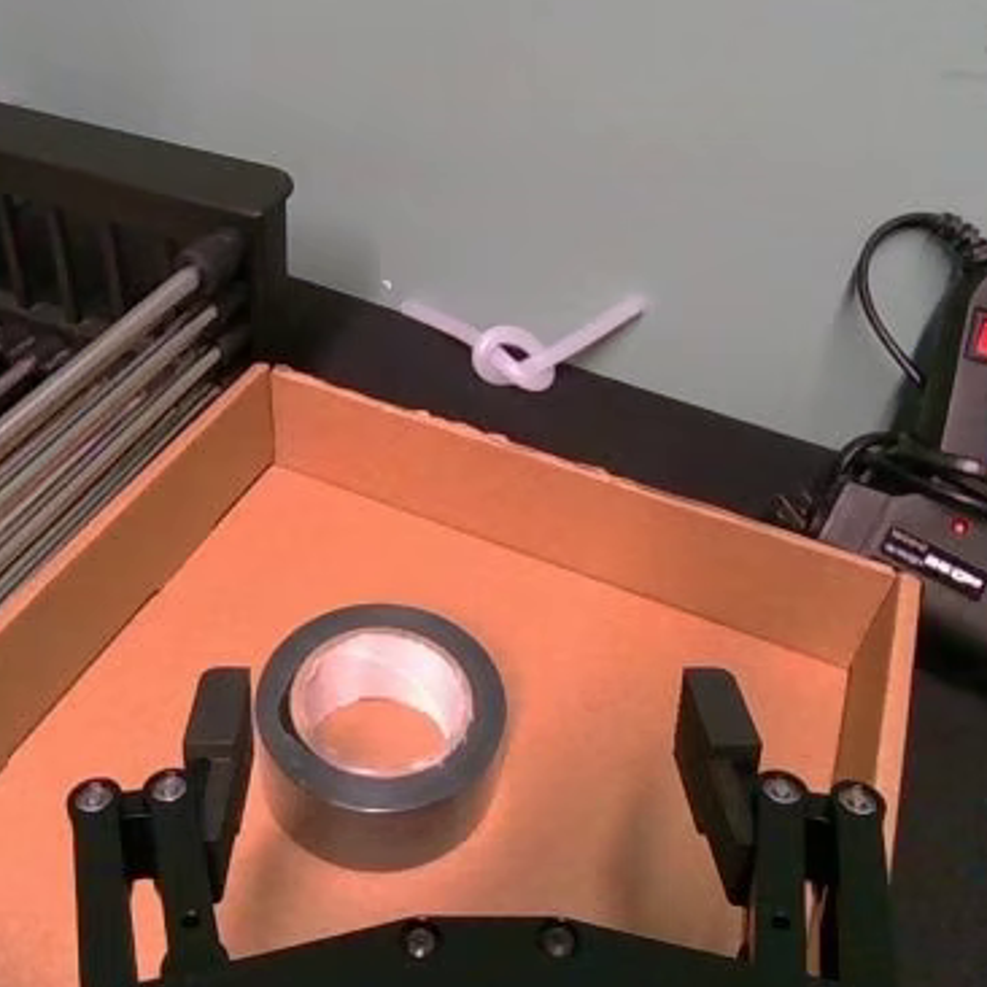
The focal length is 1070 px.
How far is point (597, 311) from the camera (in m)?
0.40
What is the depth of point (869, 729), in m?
0.25
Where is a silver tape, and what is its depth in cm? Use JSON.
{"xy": [373, 813], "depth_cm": 23.6}
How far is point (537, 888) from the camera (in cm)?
24.7
